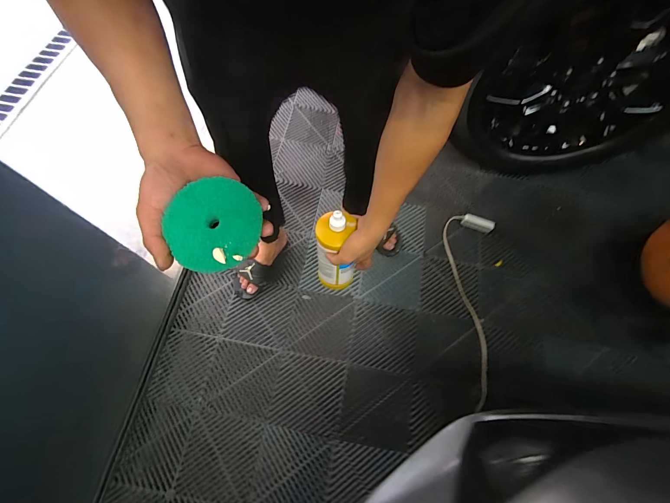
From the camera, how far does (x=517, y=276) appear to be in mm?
1096

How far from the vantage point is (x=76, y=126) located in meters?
1.415

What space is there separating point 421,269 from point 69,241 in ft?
3.935

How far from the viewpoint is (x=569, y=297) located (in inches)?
42.88

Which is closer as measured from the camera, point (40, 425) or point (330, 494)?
point (330, 494)

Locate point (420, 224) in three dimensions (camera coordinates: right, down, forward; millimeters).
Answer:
(305, -96, 1122)

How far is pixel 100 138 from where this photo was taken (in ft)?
4.885

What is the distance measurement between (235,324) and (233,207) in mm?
729

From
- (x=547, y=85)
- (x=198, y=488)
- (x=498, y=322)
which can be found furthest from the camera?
(x=498, y=322)

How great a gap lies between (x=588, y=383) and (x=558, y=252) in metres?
0.442

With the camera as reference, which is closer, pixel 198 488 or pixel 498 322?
pixel 198 488

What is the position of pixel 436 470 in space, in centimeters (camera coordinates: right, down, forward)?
(16.1, 34.9, 50.3)

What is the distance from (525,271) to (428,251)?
0.354 metres

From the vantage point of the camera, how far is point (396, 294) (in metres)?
1.018

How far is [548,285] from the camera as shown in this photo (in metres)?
1.092

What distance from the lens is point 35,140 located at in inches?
50.17

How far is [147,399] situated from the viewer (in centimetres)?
87.3

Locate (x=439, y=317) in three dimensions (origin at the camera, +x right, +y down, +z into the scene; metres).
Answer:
(0.333, 0.209, 1.004)

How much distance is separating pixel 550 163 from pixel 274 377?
4.003ft

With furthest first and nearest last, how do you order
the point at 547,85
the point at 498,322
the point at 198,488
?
the point at 498,322, the point at 547,85, the point at 198,488

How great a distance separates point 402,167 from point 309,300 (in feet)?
2.182

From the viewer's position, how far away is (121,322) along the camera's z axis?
1.216 m
